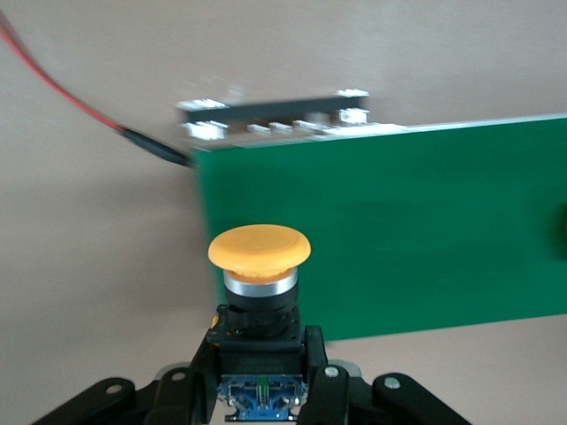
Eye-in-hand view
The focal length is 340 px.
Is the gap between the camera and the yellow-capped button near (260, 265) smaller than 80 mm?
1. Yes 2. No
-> 2.
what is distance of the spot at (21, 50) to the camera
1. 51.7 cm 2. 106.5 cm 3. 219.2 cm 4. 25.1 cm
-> 4.
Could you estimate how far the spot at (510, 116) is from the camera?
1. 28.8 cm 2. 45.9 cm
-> 1.
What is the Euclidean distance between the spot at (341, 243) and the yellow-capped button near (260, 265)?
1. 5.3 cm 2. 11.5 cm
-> 2.
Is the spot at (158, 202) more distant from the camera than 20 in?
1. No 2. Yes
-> 1.
